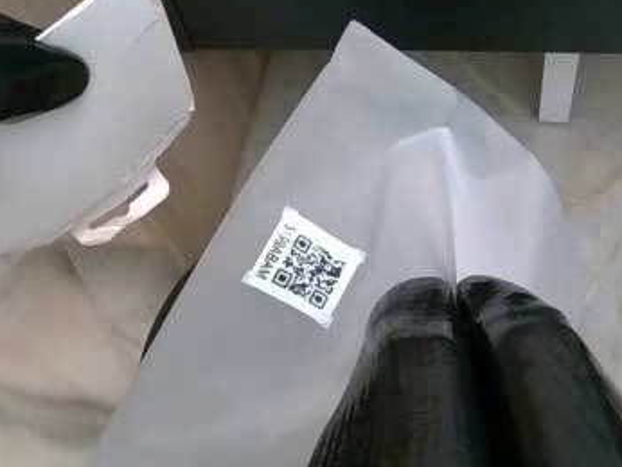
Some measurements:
Q: What is the distance between the camera and the spot at (36,290)? Answer in cm.
A: approx. 93.1 cm
Q: Based on this photo, what's the distance between the QR label at pixel (333,277) and the spot at (222,137)? Answer in cm.
A: approx. 78.7 cm
Q: Of the spot at (6,54) and the spot at (112,446), which one is farther from the camera?
A: the spot at (6,54)
Q: For this photo, is the QR label at pixel (333,277) or the spot at (2,88) closer to the camera?
A: the QR label at pixel (333,277)
Q: Tell me the distance between the spot at (112,446) and the spot at (6,54). Answer in cm.
A: approx. 15.2 cm
Q: Find out if the spot at (419,105) is farther than 30 cm from the camera
A: no
Q: The spot at (222,137) is how far from the camera? Answer in cm.
A: approx. 89.7 cm
Q: distance from the spot at (2,88) to the spot at (419,105)? Answer in cm.
A: approx. 14.2 cm
